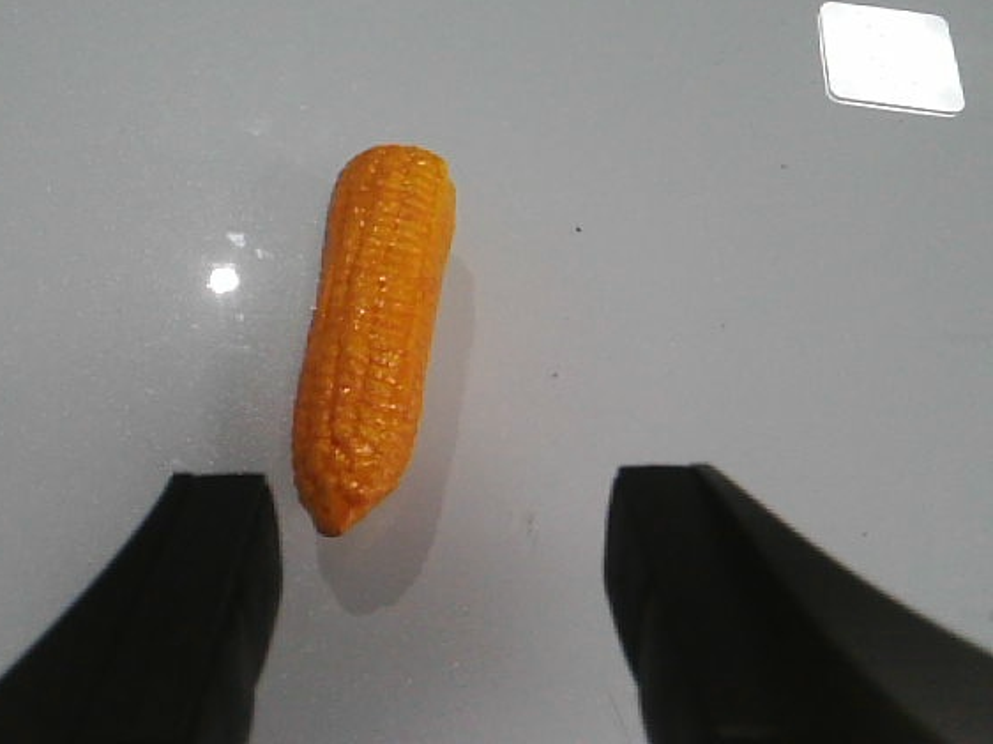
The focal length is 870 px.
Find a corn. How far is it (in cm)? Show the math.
Location: (389, 227)
Edge pixels: (336, 534), (404, 146)
Size in the image = sqrt((404 - 336)**2 + (534 - 146)**2) = 394 px
Actual size ~ 13.1 cm
Depth = focal length * actual size / size in the image = 870 * 13.1 / 394 = 28.9 cm
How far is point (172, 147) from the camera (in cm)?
35.1
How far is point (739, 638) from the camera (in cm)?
8.1
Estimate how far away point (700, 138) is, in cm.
36.6
